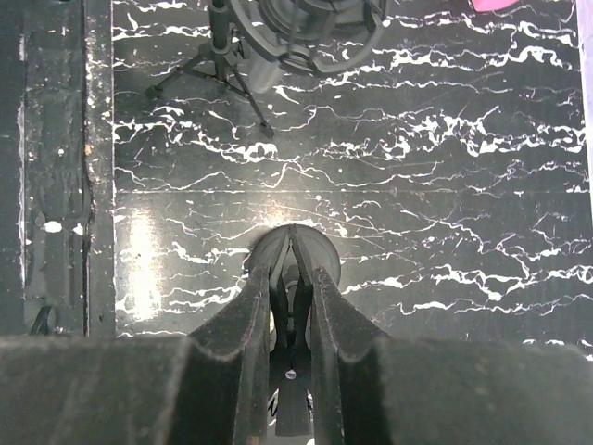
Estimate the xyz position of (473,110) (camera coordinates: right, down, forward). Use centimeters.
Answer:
(26.3, -17.3, 53.9)

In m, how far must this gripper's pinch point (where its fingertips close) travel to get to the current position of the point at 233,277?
0.33

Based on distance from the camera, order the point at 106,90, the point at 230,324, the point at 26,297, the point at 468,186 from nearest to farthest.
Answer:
1. the point at 230,324
2. the point at 26,297
3. the point at 106,90
4. the point at 468,186

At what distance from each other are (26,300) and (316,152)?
39.5 cm

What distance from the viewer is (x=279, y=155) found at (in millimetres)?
481

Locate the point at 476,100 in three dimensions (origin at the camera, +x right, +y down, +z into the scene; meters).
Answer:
(0.270, -0.189, 0.542)

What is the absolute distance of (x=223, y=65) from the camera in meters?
0.41

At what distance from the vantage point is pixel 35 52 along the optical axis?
1.426 ft

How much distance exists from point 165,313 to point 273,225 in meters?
0.17

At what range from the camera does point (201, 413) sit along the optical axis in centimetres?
4.3

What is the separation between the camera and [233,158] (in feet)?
1.54

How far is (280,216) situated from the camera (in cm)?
47.7

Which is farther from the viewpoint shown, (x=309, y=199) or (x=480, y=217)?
(x=480, y=217)

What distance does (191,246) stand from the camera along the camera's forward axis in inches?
17.88

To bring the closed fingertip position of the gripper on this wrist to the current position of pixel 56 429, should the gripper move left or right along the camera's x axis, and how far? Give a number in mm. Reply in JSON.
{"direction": "left", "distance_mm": 18}

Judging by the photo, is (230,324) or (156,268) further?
(156,268)

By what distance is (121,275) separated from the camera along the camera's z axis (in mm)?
437

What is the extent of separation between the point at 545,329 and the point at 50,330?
0.68 meters

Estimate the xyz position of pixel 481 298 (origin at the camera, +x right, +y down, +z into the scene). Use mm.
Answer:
(268, 104, 525)

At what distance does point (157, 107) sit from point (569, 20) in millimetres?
654

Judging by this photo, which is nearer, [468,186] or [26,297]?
[26,297]

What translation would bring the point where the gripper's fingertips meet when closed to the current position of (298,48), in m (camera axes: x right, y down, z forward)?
(0.002, -0.113, 0.042)

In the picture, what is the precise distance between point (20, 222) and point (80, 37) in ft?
0.78

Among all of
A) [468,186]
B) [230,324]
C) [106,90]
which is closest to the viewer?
[230,324]

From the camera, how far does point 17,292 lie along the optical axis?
0.41m

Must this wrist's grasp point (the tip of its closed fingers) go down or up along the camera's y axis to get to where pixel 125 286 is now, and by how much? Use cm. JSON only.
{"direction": "down", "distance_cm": 5.3}

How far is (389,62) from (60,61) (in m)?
0.43
